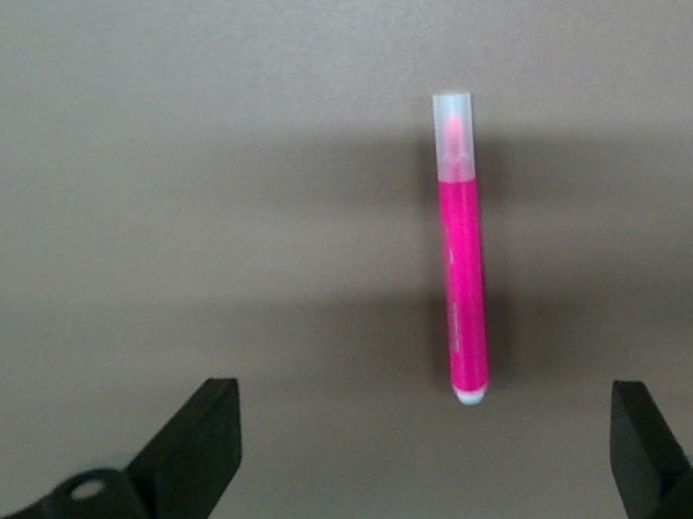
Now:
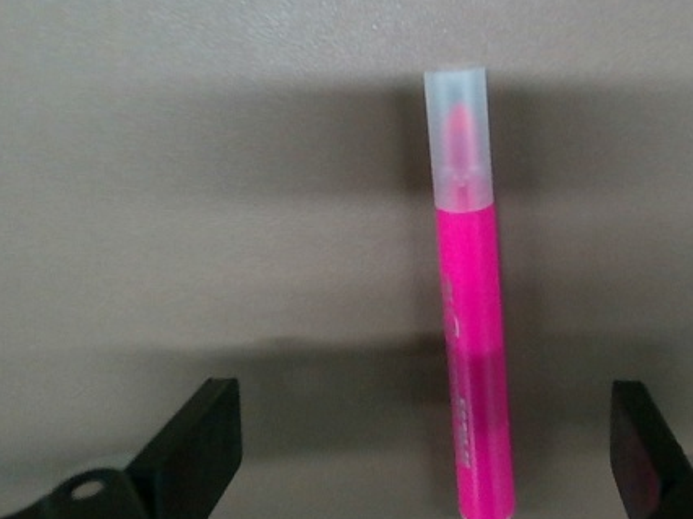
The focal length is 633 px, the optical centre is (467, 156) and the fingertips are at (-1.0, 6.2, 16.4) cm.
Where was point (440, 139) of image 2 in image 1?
[442, 136]
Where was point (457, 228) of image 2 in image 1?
[452, 192]
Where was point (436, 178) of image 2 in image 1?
[439, 162]
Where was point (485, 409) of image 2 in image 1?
[469, 313]
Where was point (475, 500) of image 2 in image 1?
[462, 373]
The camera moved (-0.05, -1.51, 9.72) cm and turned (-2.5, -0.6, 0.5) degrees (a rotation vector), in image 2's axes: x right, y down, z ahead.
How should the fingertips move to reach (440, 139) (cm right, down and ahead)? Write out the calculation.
Match in image 1: (442, 136)
Lens distortion: small
Corrected for the turn = (442, 136) rotated by (2.5, 0.6, -0.5) degrees = (448, 108)
Parallax in y = 108 - 139 = -31 px
Pixels from centre = 108 - 156 = -48 px
Depth = (focal length × move down - pixels from centre × move ahead) / parallax = (633 × (-1.51) - (-48) × 9.72) / (-31) = (-955.83 - (-466.56)) / (-31) = -489.27 / (-31) = 15.8 cm
Right of the camera = (x - centre x) × depth / focal length = (440 - 467) × 15.8 / 633 = -0.7 cm
Down from the camera = (y - centre y) × depth / focal length = (139 - 156) × 15.8 / 633 = -0.4 cm
Offset = (right, down, depth) - fingertips = (-0.7, -0.4, 15.8) - (-1.0, 6.2, 16.4) = (0.3, -6.6, -0.6) cm
Between the fingers? no
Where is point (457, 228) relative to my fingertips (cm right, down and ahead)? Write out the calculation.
Match in image 1: (452, 192)
Lens distortion: small
Corrected for the turn = (452, 192) rotated by (2.5, 0.6, -0.5) degrees = (459, 164)
Parallax in y = 164 - 228 = -64 px
Pixels from centre = 164 - 156 = 8 px
Depth = (focal length × move down - pixels from centre × move ahead) / parallax = (633 × (-1.51) - 8 × 9.72) / (-64) = (-955.83 - 77.76) / (-64) = -1033.59 / (-64) = 16.1 cm
Right of the camera = (x - centre x) × depth / focal length = (457 - 467) × 16.1 / 633 = -0.3 cm
Down from the camera = (y - centre y) × depth / focal length = (228 - 156) × 16.1 / 633 = 1.8 cm
Offset = (right, down, depth) - fingertips = (-0.3, 1.8, 16.1) - (-1.0, 6.2, 16.4) = (0.7, -4.4, -0.3) cm
Between the fingers? no
